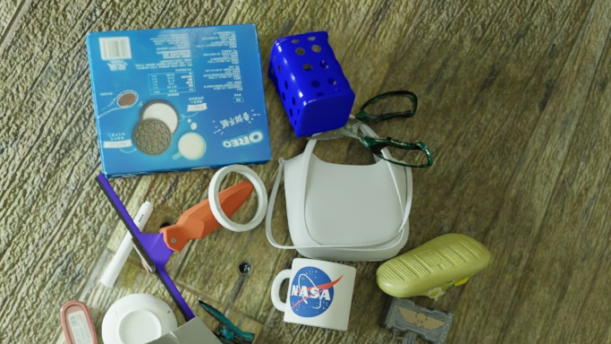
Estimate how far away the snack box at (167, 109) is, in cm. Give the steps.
Edge pixels: (93, 106), (264, 89)
Real span parallel to the image plane ≈ 24.1 cm
Span in the image = √((264 − 93)² + (106 − 89)²) = 172 px
Focal length ≈ 820 px
Distance = focal length × real span / span in the image = 820 × 24.1 / 172 = 114.9 cm
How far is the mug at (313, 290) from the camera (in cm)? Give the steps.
Edge pixels: (271, 286), (352, 299)
Real span parallel to the image plane ≈ 11.8 cm
Span in the image = √((352 − 271)² + (299 − 286)²) = 82 px
Distance = focal length × real span / span in the image = 820 × 11.8 / 82 = 118.0 cm
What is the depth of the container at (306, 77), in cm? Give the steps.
Edge pixels: (289, 35), (331, 130)
Real span parallel to the image plane ≈ 14.7 cm
Span in the image = √((331 − 289)² + (130 − 35)²) = 104 px
Distance = focal length × real span / span in the image = 820 × 14.7 / 104 = 115.9 cm
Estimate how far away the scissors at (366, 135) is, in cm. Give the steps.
Edge pixels: (320, 132), (430, 166)
Real span parallel to the image plane ≈ 16.9 cm
Span in the image = √((430 − 320)² + (166 − 132)²) = 115 px
Distance = focal length × real span / span in the image = 820 × 16.9 / 115 = 120.5 cm
